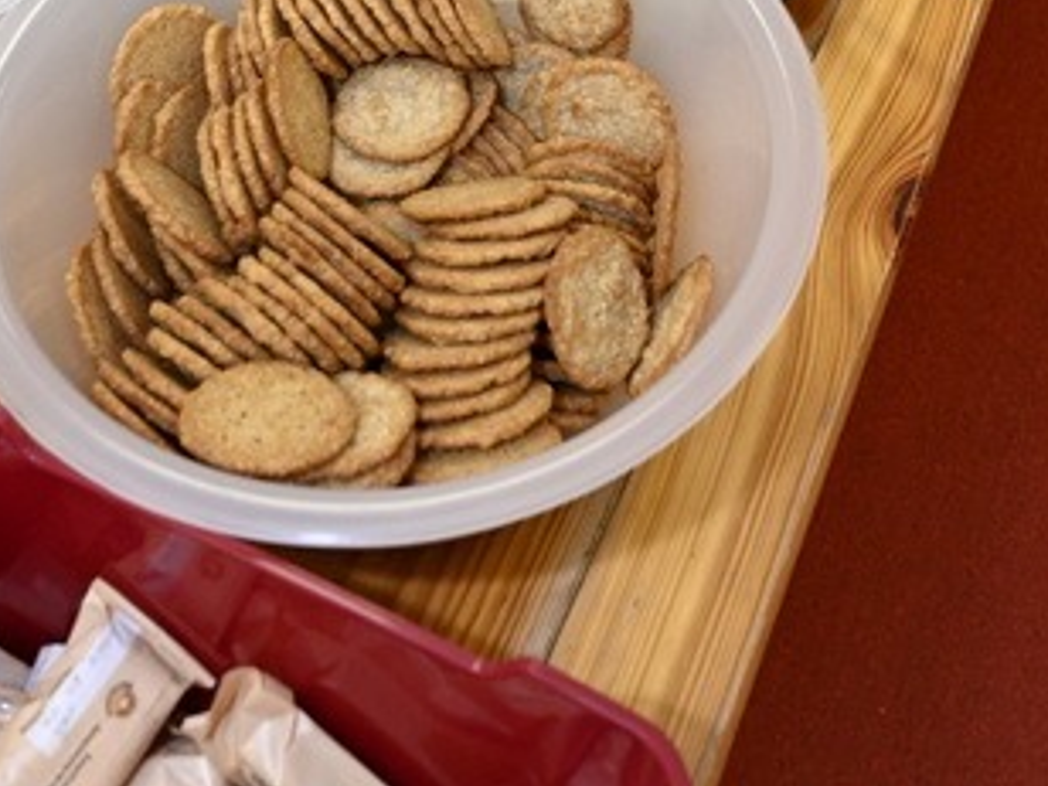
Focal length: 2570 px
Along its longest axis, the cookie with seed @ (267, 420) measures 6.0 cm.
